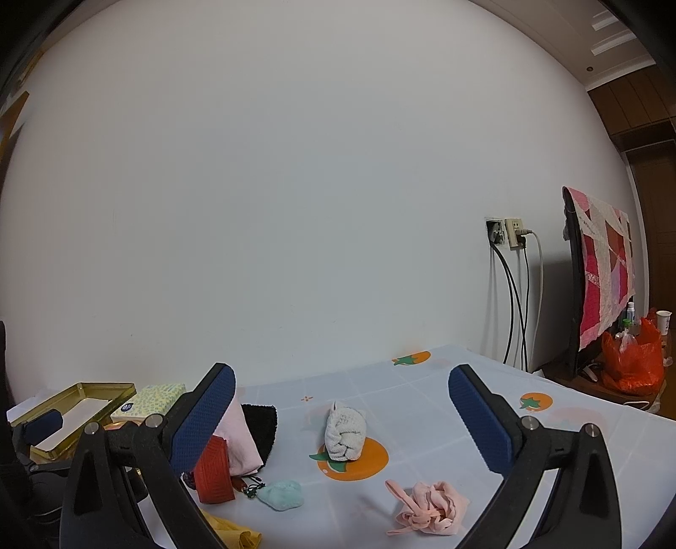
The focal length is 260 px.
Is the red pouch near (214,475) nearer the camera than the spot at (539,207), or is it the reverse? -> the red pouch near (214,475)
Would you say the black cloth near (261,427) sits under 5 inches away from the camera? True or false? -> false
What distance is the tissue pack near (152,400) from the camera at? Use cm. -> around 29.2 centimeters
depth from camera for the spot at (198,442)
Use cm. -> around 6.8 centimeters
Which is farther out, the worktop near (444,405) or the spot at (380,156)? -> the spot at (380,156)
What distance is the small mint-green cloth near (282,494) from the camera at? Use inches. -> around 7.1 inches
